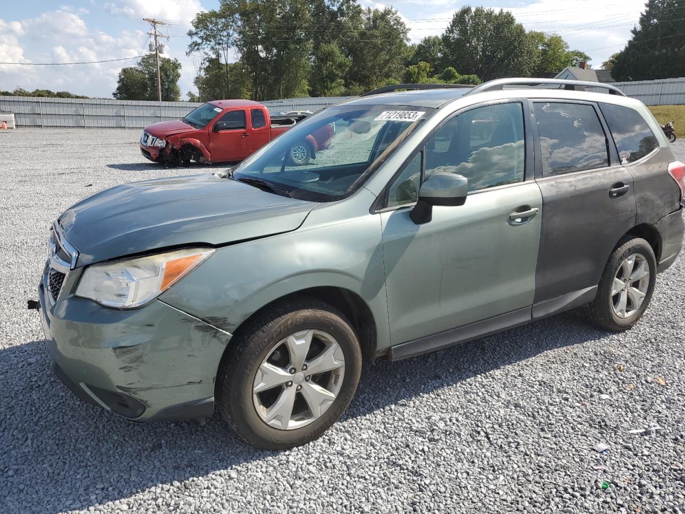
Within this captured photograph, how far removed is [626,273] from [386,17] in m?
73.3

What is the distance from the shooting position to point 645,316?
4.76 m

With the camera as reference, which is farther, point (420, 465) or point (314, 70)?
point (314, 70)

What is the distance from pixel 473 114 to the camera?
345 cm

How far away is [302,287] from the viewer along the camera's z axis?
105 inches

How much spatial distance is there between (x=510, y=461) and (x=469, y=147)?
1.79m

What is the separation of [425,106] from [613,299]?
7.11ft

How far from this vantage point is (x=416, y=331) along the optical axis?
3.18 meters

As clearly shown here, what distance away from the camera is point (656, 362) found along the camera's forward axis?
12.9ft

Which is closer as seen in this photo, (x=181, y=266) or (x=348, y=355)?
(x=181, y=266)

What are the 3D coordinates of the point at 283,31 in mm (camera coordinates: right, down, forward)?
(-6434, -24582, 61065)

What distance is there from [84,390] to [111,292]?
0.49m

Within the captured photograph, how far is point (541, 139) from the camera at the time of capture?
146 inches

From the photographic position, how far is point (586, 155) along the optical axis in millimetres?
3947

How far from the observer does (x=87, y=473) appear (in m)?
2.67

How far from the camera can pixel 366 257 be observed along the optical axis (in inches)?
113

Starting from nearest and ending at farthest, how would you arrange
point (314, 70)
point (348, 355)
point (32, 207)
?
point (348, 355), point (32, 207), point (314, 70)

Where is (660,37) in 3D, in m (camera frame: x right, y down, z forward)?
(35.94, -24.76, 63.07)

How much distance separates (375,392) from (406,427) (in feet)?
1.34

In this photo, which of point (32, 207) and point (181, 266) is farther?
point (32, 207)

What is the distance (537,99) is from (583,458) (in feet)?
7.43

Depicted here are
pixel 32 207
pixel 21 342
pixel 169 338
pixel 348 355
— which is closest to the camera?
pixel 169 338

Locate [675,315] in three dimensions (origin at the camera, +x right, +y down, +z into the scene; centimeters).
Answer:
(284, 50, 477)
